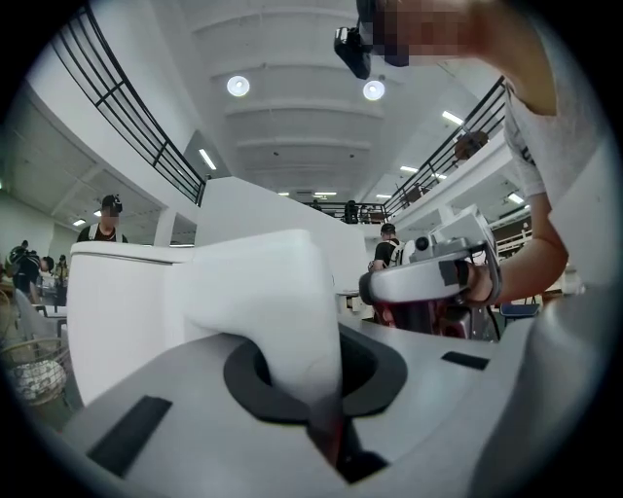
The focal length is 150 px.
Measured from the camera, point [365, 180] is 22 ft away.
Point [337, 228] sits 11 ft from the camera.
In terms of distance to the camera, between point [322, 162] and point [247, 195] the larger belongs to point [322, 162].
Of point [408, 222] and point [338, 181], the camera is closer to point [408, 222].
